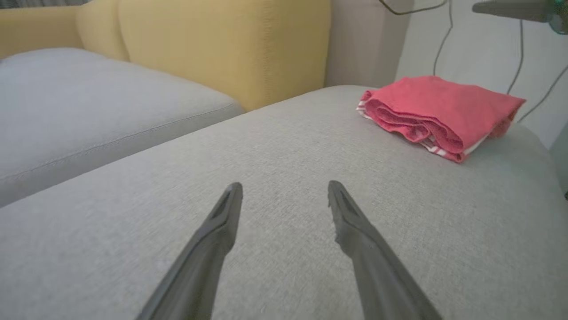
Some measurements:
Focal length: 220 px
Prompt: Check whether the distance from the camera to point (434, 105) exceeds 50 centimeters. Answer in JSON.
Response: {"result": false}

Prompt: what depth is point (261, 125) at
I need it in cm. Answer in JSON.
Response: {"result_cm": 33.8}

Prompt: Which lies at a shorter distance from the camera: point (329, 130) or point (122, 110)? Answer in JSON.
Response: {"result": "point (329, 130)"}

Prompt: What's the range from the camera to point (76, 47)? I need it in cm. Answer in JSON.
Response: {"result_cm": 171.4}

Prompt: Range to point (240, 303)? I need it in cm. Answer in JSON.
Response: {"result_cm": 12.7}

